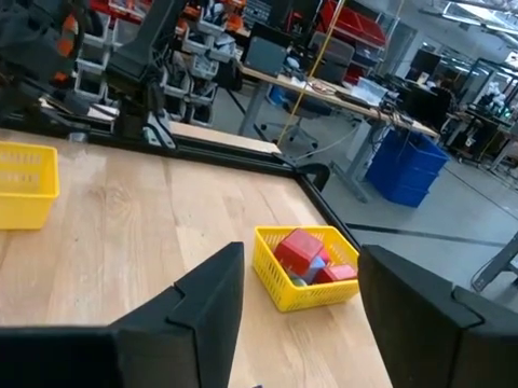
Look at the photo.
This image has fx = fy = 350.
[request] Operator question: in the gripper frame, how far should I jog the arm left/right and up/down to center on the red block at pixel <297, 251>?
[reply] right: 3 centimetres, then down: 16 centimetres
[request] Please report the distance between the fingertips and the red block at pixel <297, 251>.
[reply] 32 centimetres
